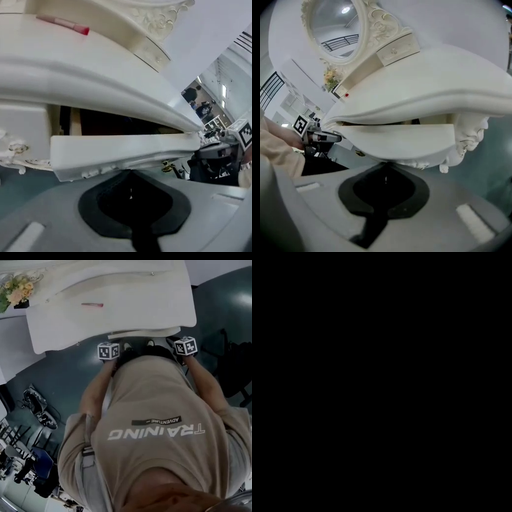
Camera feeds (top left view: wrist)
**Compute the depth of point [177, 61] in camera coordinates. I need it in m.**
0.479 meters

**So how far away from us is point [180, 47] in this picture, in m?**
0.390 meters

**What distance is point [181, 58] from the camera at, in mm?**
462 millimeters

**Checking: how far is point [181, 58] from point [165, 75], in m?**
0.158 meters

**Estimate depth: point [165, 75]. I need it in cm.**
56.2 centimeters

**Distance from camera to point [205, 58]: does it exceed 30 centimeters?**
Yep

